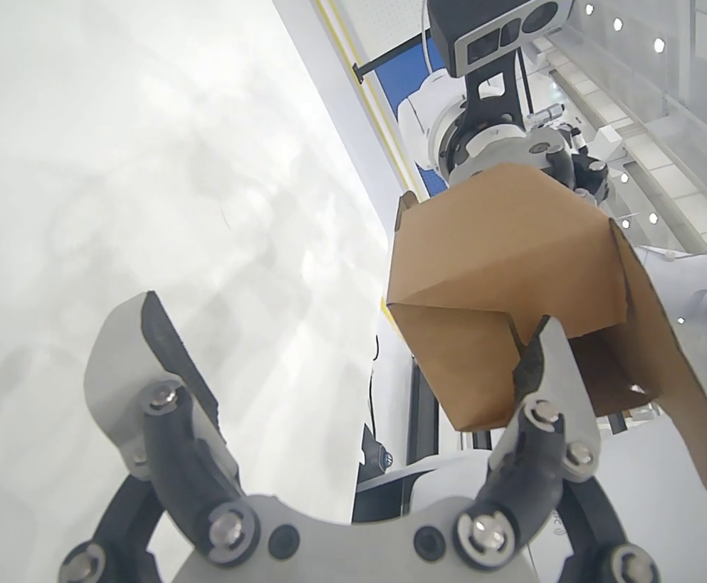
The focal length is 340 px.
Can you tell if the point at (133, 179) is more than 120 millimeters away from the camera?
Yes.
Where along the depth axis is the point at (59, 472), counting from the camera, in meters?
0.152
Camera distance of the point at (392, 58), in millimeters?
2482
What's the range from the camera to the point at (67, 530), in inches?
5.8
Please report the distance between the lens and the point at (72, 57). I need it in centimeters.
20.1
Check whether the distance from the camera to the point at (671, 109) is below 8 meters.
Yes.
